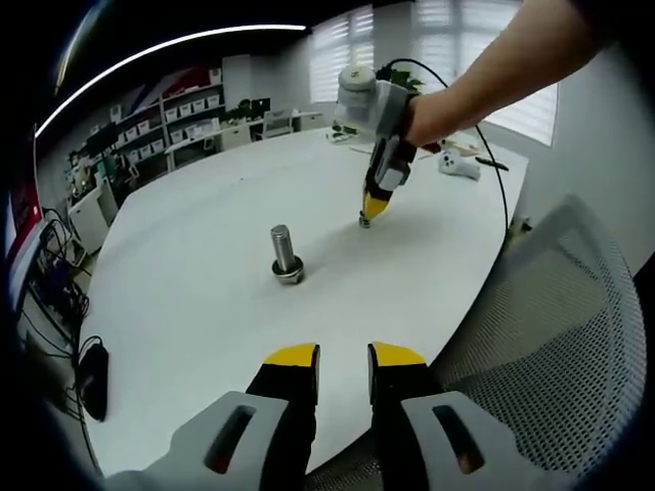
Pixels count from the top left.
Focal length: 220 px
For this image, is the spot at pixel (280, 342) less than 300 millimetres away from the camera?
Yes.
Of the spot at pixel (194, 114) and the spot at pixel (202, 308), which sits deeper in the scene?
spot at pixel (194, 114)
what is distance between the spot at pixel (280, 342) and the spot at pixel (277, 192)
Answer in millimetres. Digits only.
351
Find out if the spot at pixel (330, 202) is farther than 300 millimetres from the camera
Yes.
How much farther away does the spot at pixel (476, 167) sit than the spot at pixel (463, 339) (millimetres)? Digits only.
350
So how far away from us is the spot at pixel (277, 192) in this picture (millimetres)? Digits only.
458
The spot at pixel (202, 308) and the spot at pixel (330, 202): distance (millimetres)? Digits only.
292
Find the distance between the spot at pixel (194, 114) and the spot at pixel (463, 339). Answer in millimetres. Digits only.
5908
